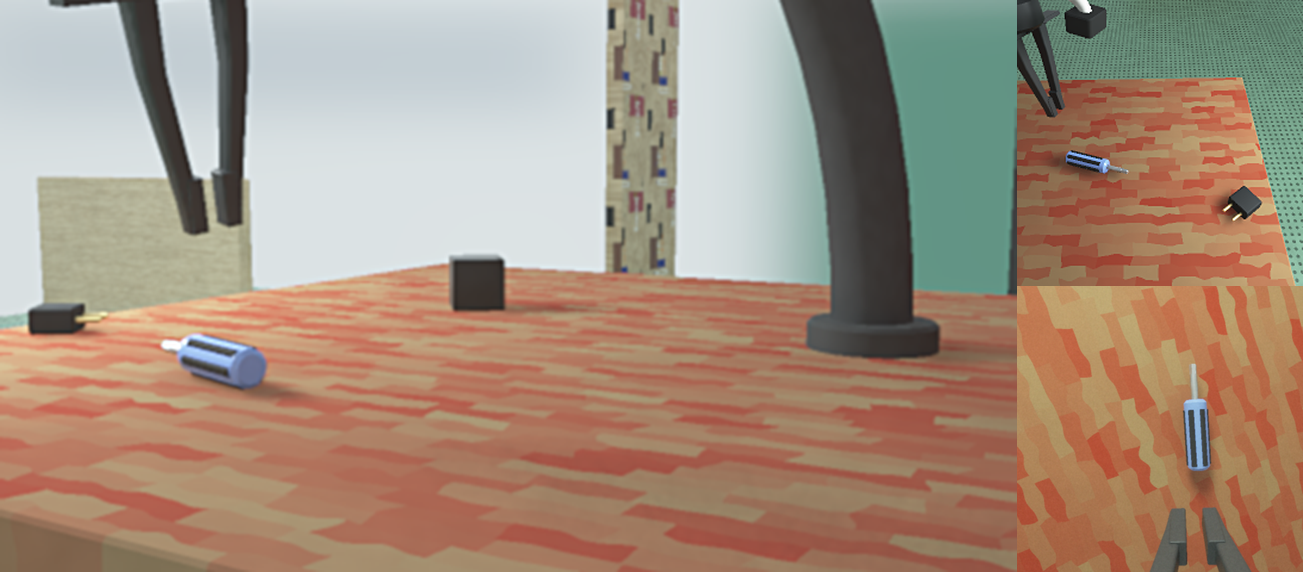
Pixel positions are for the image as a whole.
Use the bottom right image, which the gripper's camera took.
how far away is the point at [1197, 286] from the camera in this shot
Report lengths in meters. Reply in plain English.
Seen from the camera, the point at [1197, 286] lies at a depth of 0.224 meters.
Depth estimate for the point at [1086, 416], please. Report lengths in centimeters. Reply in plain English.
The camera sees the point at [1086, 416] at a depth of 22.5 centimeters.
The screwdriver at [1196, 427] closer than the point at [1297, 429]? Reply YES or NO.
YES
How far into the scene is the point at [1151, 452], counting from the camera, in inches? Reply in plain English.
Relative to the camera, the point at [1151, 452] sits at a depth of 9.1 inches.
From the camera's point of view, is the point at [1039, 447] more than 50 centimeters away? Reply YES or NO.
NO
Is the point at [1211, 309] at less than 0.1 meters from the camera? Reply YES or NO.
NO
